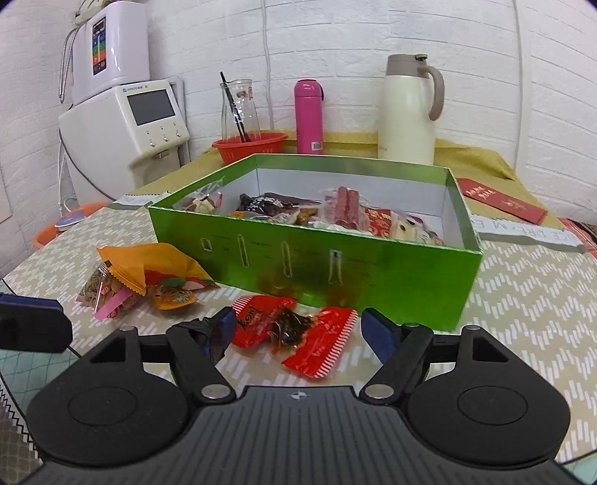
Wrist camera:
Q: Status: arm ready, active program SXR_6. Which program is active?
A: The active program is SXR_6.
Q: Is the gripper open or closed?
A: It is open.
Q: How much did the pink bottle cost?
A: I can't tell the pink bottle's price from the photo.
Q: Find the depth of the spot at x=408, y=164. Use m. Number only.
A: 0.319
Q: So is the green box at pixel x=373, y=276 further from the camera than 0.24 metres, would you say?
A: no
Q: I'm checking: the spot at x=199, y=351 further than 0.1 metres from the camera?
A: no
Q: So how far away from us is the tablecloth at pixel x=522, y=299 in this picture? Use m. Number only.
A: 0.189
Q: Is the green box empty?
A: No, there are wrapped items inside it.
